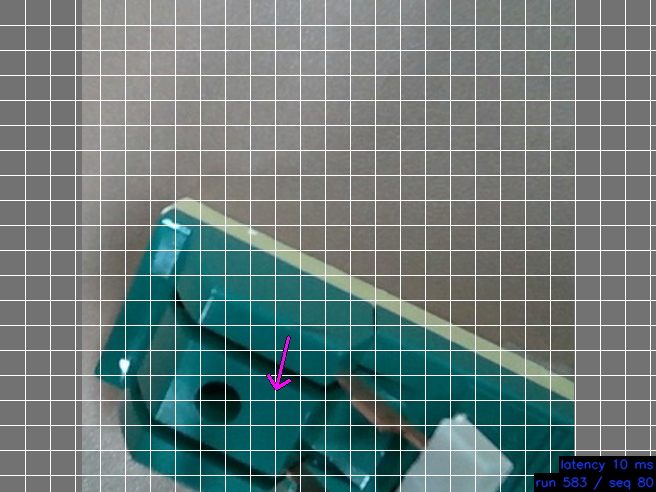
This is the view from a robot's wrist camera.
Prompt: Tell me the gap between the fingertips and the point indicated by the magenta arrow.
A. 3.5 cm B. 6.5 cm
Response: B

